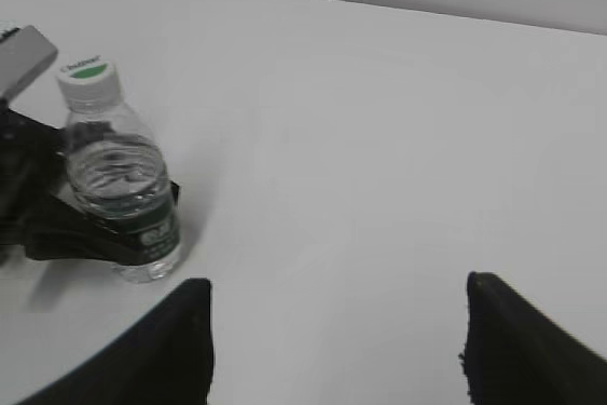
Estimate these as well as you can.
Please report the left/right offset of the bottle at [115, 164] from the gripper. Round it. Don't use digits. Fourteen centimetres left.
